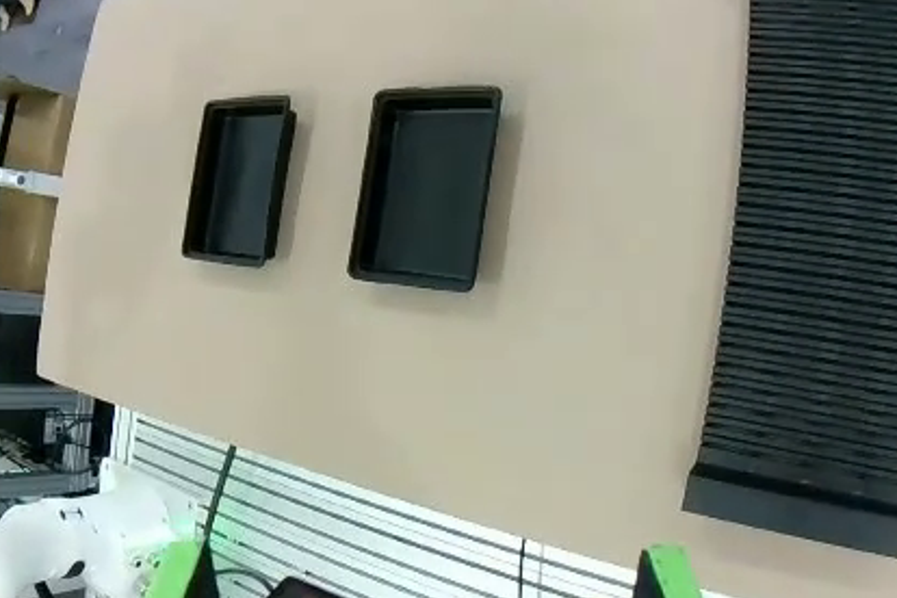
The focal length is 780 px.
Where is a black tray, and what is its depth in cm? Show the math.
Pixel: (248, 135)
Opposite edges: (226, 263), (251, 98)
Size in pixels = sqrt((251 - 226)^2 + (263 - 98)^2) = 167 px
Physical size: about 19.2 cm
Depth = focal length * physical size / size in pixels = 780 * 19.2 / 167 = 89.7 cm
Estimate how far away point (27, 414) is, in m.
2.274
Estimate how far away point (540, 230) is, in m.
0.680
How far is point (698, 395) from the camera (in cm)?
60.2
